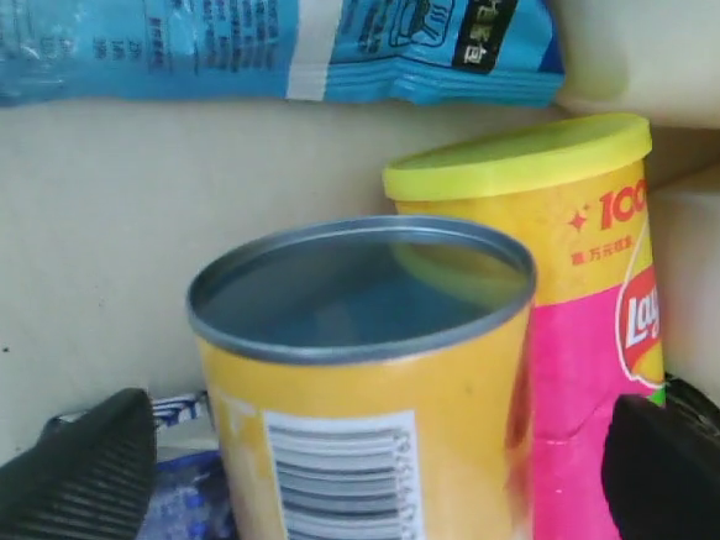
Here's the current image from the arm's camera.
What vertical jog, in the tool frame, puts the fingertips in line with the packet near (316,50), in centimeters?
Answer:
7.0 up
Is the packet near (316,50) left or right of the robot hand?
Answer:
left
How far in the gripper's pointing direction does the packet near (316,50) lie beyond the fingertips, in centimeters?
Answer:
6.0
